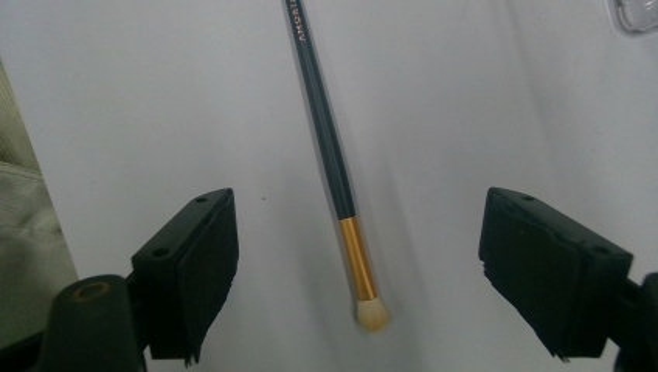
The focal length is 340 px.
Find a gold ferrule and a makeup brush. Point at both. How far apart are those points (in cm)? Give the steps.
Gold ferrule: at (359, 267), depth ≈ 13.6 cm
Makeup brush: at (371, 309), depth ≈ 13.5 cm
Difference across the image ≈ 1.8 cm
Depth difference = 13.6 − 13.5 = 0.1 cm
Total distance = √(difference across the image² + depth difference²) = √(1.8² + 0.1²) = 1.8 cm
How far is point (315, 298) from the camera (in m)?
0.142
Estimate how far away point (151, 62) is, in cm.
13.8
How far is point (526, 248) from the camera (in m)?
0.077
